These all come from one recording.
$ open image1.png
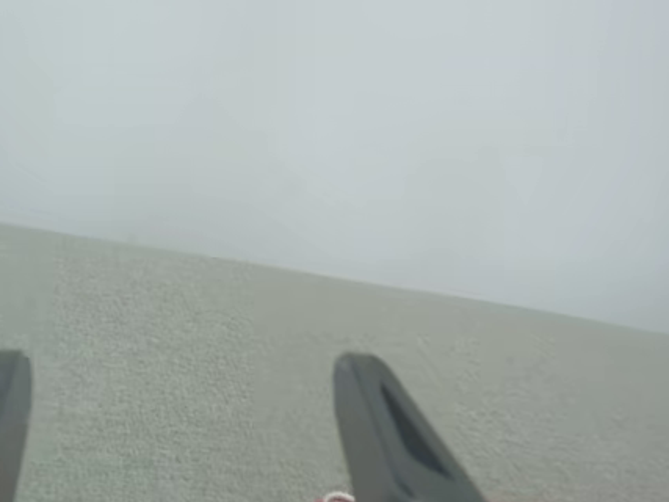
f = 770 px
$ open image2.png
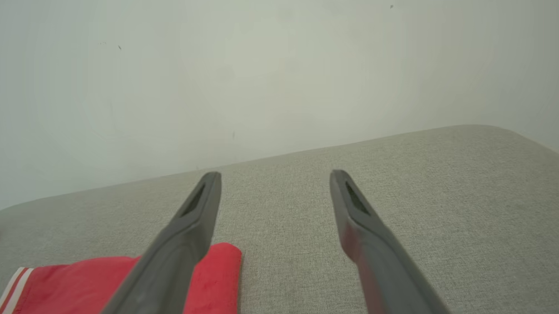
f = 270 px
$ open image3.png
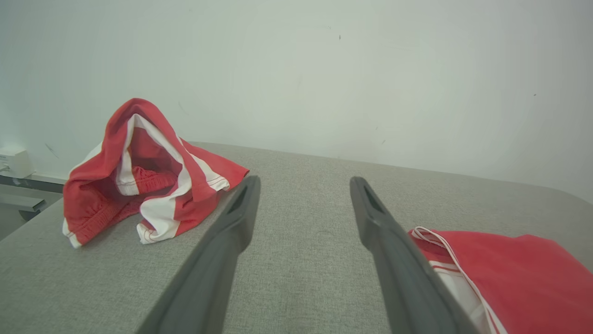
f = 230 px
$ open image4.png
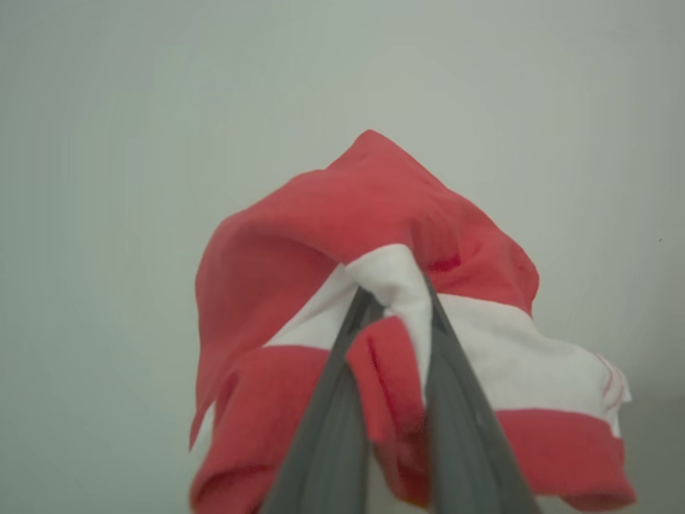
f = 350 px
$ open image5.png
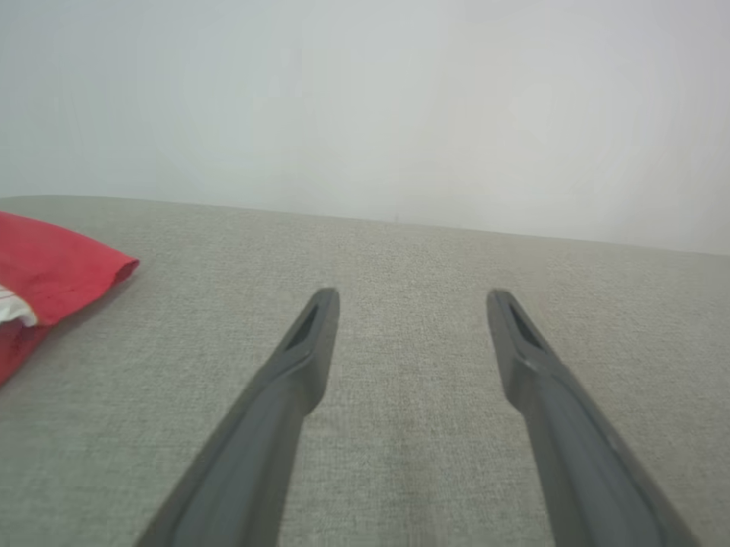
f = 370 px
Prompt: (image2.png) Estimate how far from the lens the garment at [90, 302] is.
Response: Roughly 0.224 m

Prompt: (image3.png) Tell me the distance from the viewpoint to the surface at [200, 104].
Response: Roughly 0.622 m

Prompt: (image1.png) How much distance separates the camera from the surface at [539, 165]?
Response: Roughly 0.735 m

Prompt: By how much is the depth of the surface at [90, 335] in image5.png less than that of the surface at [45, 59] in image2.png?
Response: 0.431 m

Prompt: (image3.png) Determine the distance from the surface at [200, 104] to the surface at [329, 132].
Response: Roughly 0.369 m

